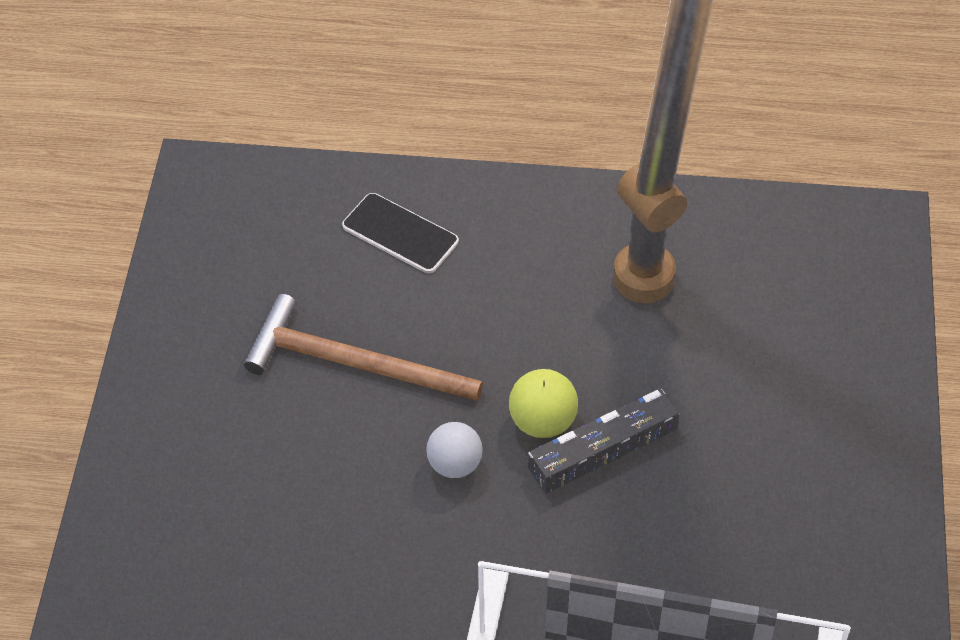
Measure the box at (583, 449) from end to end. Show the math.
Actual size ≈ 19.1 cm
Edges: (533, 474), (673, 406)
Size in pixels = √((673 − 533)² + (474 − 406)²) = 156 px
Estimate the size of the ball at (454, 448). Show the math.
Actual size ≈ 6.5 cm
Edges: (454, 422), (454, 477)
Size in pixels = 477 − 422 = 55 px
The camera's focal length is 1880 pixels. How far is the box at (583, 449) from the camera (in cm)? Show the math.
Depth = focal length × actual size / size in pixels = 1880 × 19.1 / 156 = 230.2 cm
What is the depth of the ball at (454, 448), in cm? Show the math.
Depth = focal length × actual size / size in pixels = 1880 × 6.5 / 55 = 222.2 cm
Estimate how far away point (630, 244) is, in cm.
235.4
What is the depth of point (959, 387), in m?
3.18
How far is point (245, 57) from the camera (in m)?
3.65
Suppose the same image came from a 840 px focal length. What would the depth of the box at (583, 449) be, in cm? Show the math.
Depth = focal length × actual size / size in pixels = 840 × 19.1 / 156 = 102.8 cm
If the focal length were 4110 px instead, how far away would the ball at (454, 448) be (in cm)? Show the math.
Depth = focal length × actual size / size in pixels = 4110 × 6.5 / 55 = 485.7 cm
